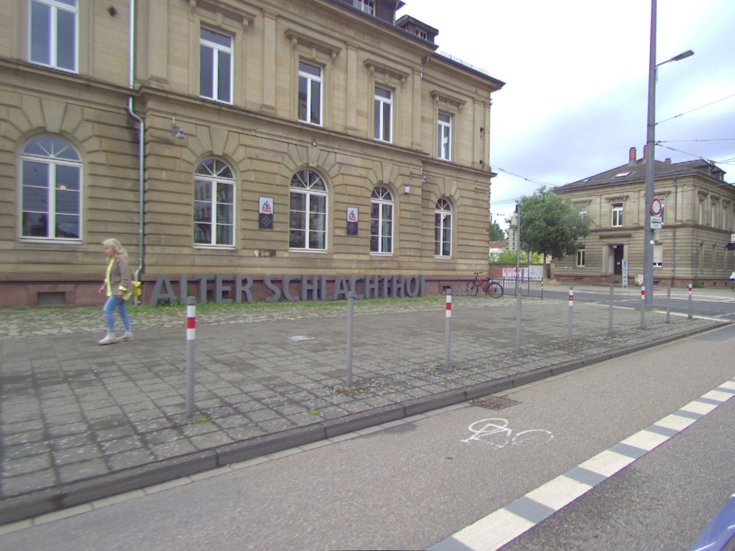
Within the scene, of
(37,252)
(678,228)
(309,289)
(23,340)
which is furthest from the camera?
(678,228)

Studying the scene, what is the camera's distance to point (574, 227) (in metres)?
42.6

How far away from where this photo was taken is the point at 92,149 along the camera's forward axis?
41.1ft

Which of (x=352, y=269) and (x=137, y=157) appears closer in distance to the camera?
(x=137, y=157)

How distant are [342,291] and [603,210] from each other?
38.3 metres

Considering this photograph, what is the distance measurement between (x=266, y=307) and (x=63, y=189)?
612 centimetres

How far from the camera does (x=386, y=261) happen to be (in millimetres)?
18049

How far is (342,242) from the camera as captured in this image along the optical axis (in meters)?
16.8

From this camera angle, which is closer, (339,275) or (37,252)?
(37,252)

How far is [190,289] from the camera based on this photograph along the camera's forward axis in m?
13.6

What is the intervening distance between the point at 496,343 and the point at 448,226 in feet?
45.0

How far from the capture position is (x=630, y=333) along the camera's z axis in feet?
32.5

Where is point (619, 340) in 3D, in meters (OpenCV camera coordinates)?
(5.15, 1.29, 9.17)

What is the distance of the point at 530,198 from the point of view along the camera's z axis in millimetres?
42507

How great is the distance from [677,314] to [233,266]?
46.1 ft

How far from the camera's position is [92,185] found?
12.5 m

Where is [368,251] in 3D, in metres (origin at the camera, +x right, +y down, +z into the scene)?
(0.04, -0.90, 17.52)

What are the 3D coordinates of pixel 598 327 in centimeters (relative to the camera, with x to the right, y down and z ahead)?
(555, 120, 1079)

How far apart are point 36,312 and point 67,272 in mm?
1480

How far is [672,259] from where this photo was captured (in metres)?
39.8

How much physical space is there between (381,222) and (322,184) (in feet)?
9.19

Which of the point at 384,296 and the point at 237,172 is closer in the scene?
the point at 237,172

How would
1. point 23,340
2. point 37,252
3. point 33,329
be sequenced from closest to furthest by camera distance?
point 23,340
point 33,329
point 37,252
